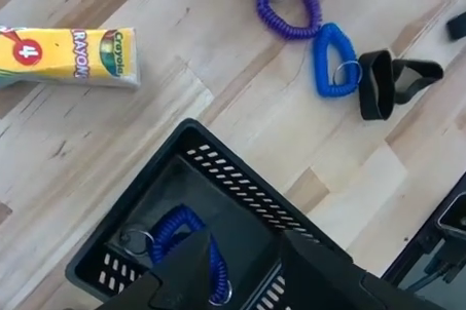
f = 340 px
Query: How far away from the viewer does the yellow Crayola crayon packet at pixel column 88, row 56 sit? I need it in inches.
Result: Approximately 7.8 in.
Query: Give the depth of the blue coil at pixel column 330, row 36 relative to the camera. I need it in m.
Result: About 0.262 m from the camera.
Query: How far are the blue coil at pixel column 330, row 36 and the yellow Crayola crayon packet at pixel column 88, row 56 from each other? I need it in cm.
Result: I'd say 18.4 cm.
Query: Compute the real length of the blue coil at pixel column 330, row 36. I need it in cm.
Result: I make the blue coil at pixel column 330, row 36 about 5.8 cm.
